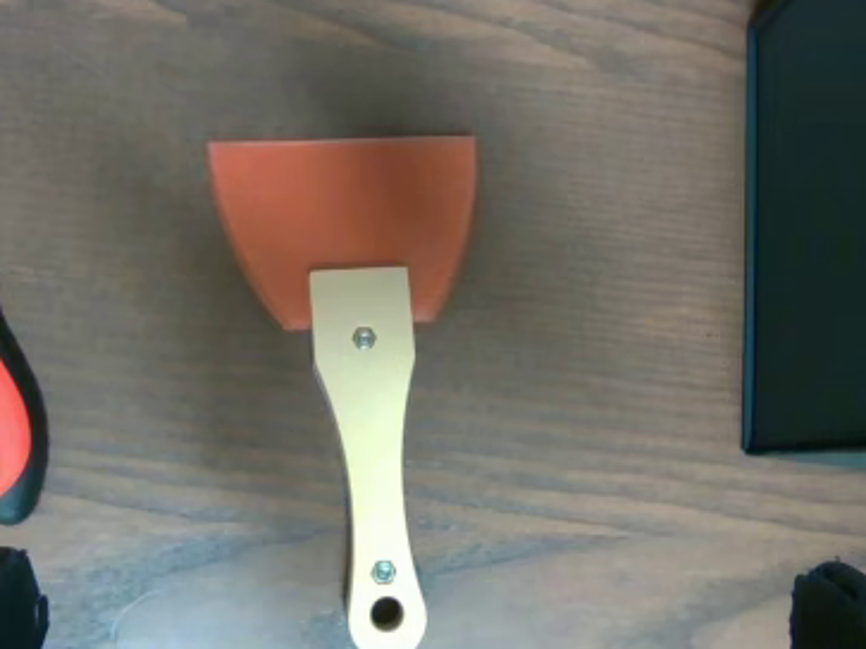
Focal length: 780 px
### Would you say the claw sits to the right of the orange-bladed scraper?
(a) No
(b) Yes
(b)

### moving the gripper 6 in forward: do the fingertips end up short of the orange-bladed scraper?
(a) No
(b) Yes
(b)

